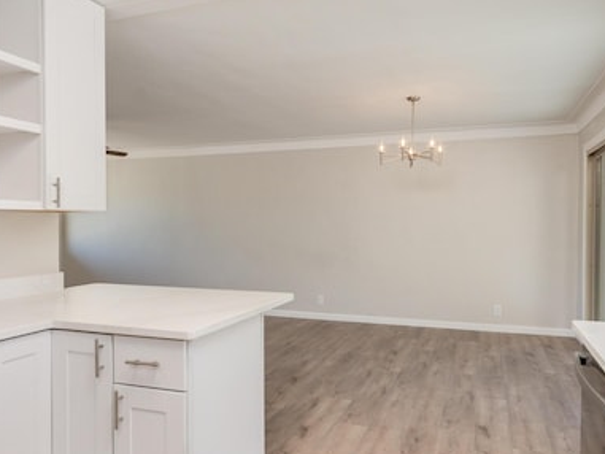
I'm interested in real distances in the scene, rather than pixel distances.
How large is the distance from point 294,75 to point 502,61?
59.1 inches

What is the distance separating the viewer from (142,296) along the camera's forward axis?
2182 millimetres

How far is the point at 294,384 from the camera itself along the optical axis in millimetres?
3566

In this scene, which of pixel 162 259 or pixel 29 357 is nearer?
pixel 29 357

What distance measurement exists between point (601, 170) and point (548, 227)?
96cm

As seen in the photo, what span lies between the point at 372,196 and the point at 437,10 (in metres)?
3.37

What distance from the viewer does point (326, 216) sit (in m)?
5.90

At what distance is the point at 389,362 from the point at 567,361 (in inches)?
65.0

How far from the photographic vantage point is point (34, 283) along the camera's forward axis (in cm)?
230

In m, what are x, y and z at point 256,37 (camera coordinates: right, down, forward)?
(-0.29, -1.18, 2.77)

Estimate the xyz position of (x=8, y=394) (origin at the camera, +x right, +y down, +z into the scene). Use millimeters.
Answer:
(-1016, 579, 1519)

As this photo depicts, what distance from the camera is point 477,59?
10.3ft

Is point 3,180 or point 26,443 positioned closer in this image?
point 26,443

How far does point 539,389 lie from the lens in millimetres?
3475

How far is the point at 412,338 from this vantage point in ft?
16.3

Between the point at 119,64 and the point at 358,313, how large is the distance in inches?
157

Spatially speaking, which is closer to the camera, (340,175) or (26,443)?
(26,443)

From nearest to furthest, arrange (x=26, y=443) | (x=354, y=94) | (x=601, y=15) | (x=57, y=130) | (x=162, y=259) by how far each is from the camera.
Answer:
(x=26, y=443) < (x=57, y=130) < (x=601, y=15) < (x=354, y=94) < (x=162, y=259)

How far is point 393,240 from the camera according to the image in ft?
18.4

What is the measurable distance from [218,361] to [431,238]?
423 cm

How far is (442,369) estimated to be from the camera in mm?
3966

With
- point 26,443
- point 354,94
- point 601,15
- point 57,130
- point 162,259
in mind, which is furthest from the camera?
point 162,259

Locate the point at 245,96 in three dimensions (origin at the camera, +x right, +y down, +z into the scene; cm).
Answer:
(-52, -119, 404)
